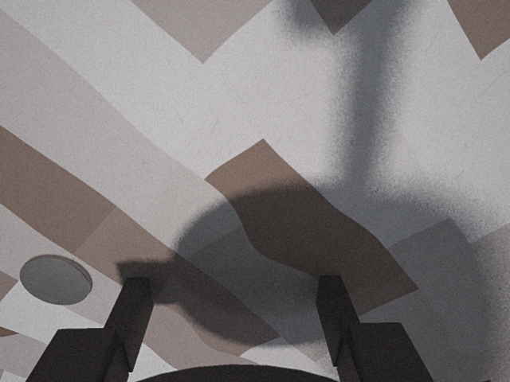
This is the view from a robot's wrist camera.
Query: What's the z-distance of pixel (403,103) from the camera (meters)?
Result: 0.086 m
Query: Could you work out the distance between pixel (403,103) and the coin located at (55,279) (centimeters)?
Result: 13.5 cm
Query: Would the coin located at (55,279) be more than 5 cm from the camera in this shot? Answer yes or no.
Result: yes
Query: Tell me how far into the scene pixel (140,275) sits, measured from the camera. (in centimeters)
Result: 11.5 cm
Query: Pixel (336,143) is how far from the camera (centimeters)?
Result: 9.1 cm
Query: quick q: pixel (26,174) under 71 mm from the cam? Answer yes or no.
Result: no
